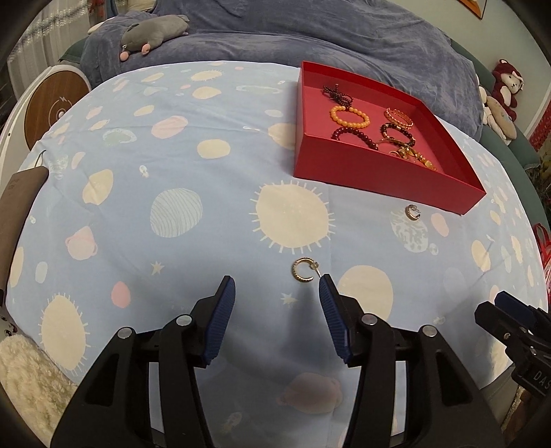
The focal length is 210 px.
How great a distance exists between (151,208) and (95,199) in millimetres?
73

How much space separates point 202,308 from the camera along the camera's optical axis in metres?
0.086

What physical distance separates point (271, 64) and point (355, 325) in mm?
494

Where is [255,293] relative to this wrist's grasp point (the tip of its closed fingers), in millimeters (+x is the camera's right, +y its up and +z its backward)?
(-13, -10, -2)

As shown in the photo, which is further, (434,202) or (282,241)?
(434,202)

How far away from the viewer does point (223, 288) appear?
0.103 m

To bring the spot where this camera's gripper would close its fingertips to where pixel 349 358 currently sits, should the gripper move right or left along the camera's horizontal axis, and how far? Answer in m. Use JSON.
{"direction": "right", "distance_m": 0.028}

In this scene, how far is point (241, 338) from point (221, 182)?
0.408ft

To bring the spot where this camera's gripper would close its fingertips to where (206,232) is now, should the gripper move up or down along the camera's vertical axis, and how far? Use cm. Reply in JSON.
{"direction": "up", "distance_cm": 2.9}

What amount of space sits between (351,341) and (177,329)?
6.7 centimetres

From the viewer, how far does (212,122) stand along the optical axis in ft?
0.733

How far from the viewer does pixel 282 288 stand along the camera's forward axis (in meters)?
0.136

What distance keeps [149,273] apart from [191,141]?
14.4cm

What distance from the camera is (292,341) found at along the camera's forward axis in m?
0.118

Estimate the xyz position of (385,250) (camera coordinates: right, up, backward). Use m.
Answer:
(0.092, -0.022, -0.161)

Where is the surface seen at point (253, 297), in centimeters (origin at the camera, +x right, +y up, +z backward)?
(-1.4, -4.7, -13.1)

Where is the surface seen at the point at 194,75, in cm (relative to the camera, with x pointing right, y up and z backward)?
(-15.5, 28.3, -31.1)

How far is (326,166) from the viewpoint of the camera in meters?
0.172

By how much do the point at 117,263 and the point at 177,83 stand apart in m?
0.331

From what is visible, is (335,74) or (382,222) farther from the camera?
(335,74)

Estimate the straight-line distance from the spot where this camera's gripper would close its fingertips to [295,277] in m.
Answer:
0.017

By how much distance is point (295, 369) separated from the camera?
4.26 inches

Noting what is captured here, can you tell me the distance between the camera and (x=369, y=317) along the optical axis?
0.076 meters

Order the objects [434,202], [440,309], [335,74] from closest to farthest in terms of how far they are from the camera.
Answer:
[440,309], [434,202], [335,74]

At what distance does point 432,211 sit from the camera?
0.635 feet

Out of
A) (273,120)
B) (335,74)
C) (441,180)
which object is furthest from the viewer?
(335,74)
